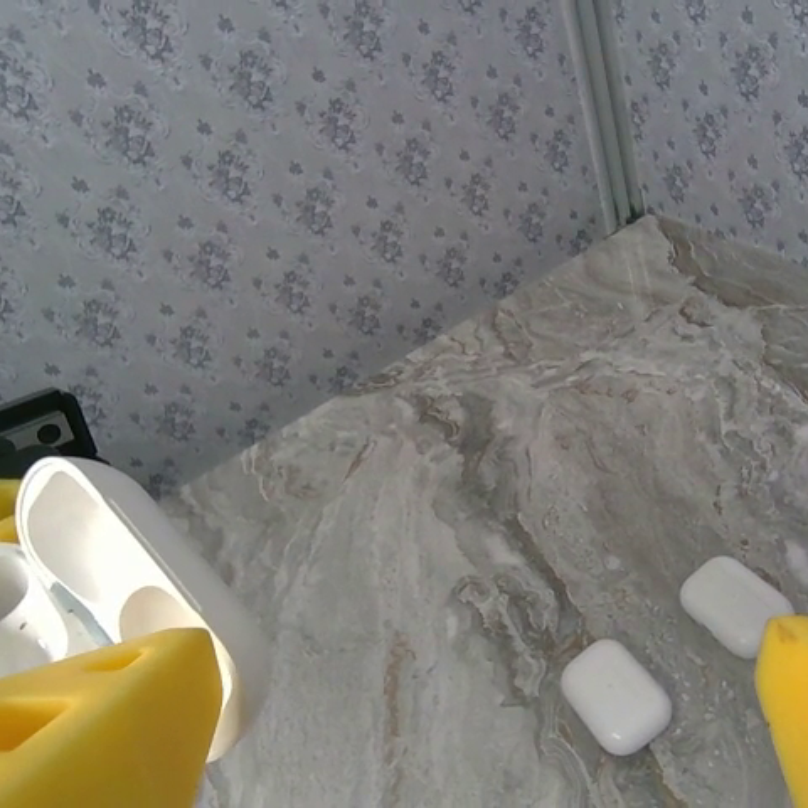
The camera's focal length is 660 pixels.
how far from the white charging case at column 95, row 534 are the gripper tips right now
(in centimetres)
7.2

